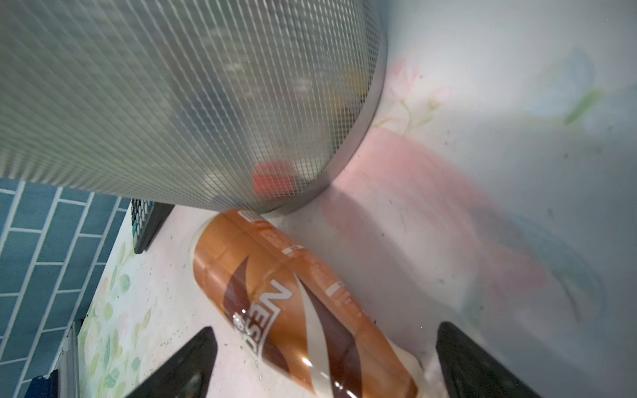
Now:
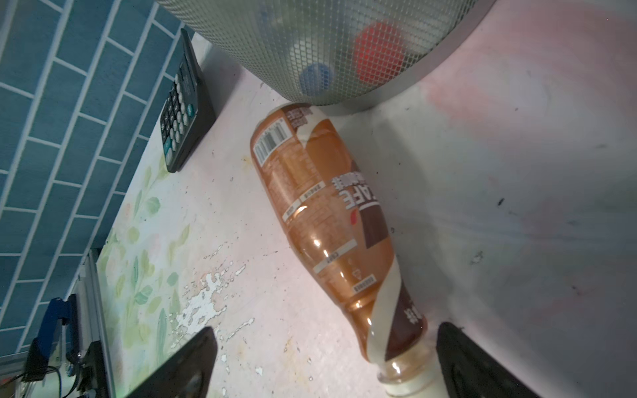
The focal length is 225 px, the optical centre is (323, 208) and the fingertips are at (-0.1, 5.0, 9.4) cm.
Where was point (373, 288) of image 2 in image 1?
out of view
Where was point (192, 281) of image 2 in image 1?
[151, 369]
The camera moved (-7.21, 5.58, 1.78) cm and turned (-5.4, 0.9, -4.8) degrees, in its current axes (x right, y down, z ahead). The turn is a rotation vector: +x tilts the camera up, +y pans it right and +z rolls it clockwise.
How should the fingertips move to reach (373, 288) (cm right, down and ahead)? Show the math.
Same point in image 1: out of view, so can't triangulate
Depth ≈ 10.2 cm
Right of the camera ≈ 2.3 cm
Down from the camera ≈ 3.4 cm
Offset = (right, down, depth) - fingertips = (2.3, 3.4, 10.2) - (-0.1, 5.0, 9.4) = (2.4, -1.6, 0.8) cm
Is that point where the fingertips would close? maybe
